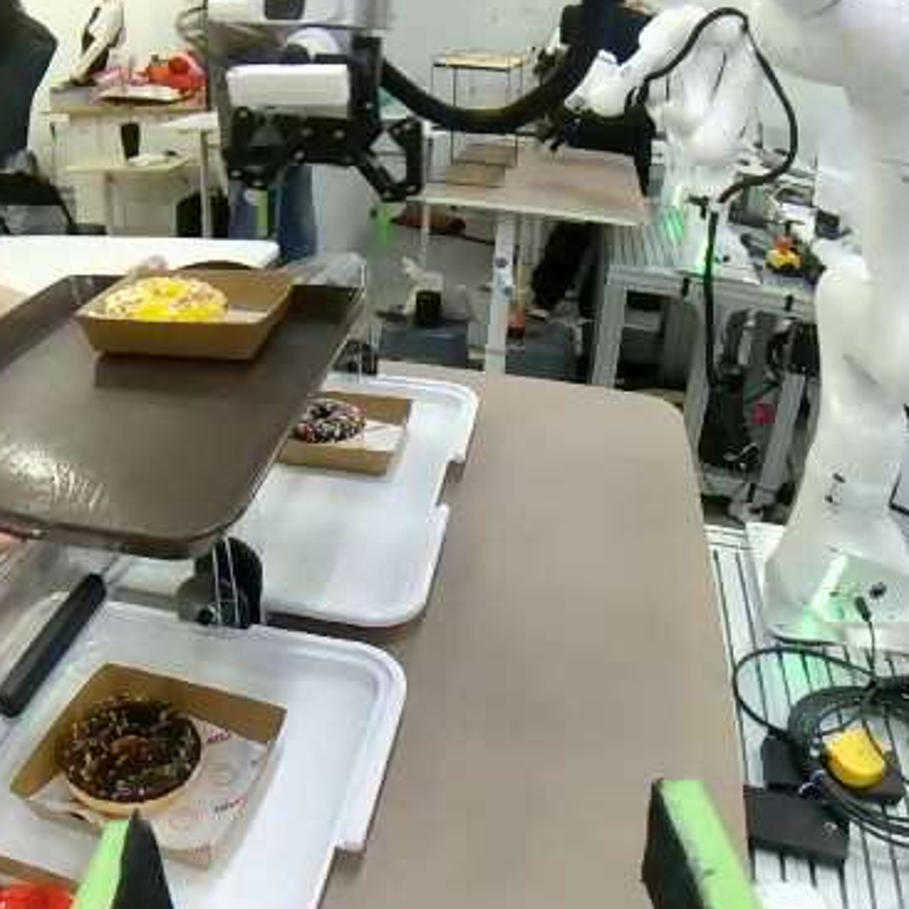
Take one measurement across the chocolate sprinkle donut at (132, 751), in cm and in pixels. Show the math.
Physical size ≈ 8.9 cm
Edges: (63, 748), (199, 748)
Size in the image = 199 - 63 = 136 px
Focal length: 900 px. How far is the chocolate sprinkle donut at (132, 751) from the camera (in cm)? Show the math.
Depth = focal length * physical size / size in the image = 900 * 8.9 / 136 = 58.9 cm
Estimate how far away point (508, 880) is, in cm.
52.0
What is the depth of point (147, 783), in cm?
53.9
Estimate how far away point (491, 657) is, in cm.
68.7
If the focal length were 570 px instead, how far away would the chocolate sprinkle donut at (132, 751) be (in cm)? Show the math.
Depth = focal length * physical size / size in the image = 570 * 8.9 / 136 = 37.3 cm
